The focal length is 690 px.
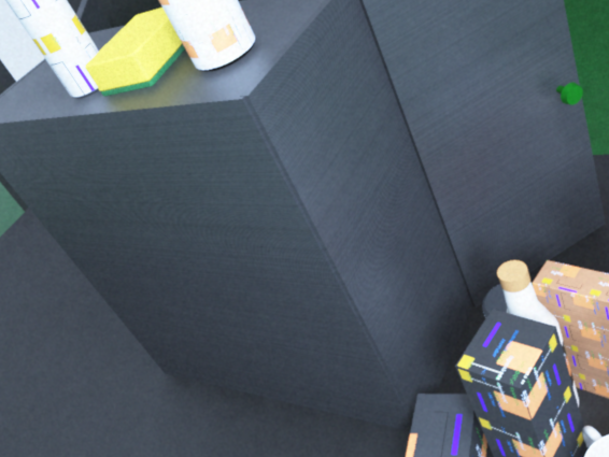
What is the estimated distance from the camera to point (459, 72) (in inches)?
31.59

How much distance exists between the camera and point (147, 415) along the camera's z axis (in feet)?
3.601

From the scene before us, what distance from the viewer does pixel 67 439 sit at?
1.131 meters

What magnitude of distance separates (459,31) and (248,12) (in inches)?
9.44

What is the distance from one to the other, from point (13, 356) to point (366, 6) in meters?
1.043

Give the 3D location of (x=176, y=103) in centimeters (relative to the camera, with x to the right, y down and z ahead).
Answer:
(-11.9, -11.6, 64.0)

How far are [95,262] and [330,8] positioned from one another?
0.509 m

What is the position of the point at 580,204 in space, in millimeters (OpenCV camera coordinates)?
(392, -34, 978)

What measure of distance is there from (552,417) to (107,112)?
21.41 inches

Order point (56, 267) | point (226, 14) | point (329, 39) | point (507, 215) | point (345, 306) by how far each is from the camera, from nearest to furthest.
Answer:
point (226, 14)
point (329, 39)
point (345, 306)
point (507, 215)
point (56, 267)

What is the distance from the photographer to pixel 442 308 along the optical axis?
3.018 feet

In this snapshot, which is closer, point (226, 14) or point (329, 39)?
point (226, 14)

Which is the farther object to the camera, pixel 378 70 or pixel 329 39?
pixel 378 70

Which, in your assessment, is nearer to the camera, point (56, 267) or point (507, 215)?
point (507, 215)

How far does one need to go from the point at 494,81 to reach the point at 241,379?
1.803 ft

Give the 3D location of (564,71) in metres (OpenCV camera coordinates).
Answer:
(0.325, -0.196, 0.859)

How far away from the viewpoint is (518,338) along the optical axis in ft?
2.184

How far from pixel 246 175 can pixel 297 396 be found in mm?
424

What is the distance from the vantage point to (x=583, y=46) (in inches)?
105.53

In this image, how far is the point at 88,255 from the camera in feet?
3.161

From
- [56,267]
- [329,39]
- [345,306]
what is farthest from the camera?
[56,267]

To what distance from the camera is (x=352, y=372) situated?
84.6cm

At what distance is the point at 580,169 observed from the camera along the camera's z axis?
0.946 meters
